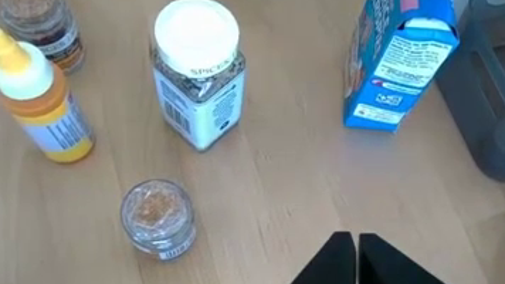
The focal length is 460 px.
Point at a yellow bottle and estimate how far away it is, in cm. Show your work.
Location: (39, 100)
Edge pixels: (11, 111), (62, 72)
Apparent size = √((62 - 11)² + (111 - 72)²) = 64 px
True size ≈ 3.3 cm
Distance = focal length · true size / apparent size = 460 · 3.3 / 64 = 23.7 cm
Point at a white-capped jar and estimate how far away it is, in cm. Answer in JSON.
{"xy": [199, 58], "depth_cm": 24.2}
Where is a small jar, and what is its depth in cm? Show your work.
Location: (158, 213)
Edge pixels: (130, 235), (190, 204)
Apparent size = √((190 - 130)² + (235 - 204)²) = 68 px
True size ≈ 3.7 cm
Distance = focal length · true size / apparent size = 460 · 3.7 / 68 = 25.0 cm
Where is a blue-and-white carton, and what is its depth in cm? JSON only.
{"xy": [404, 37], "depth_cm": 26.3}
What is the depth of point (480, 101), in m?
0.35
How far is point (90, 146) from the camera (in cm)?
31.4
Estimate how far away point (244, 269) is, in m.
0.31
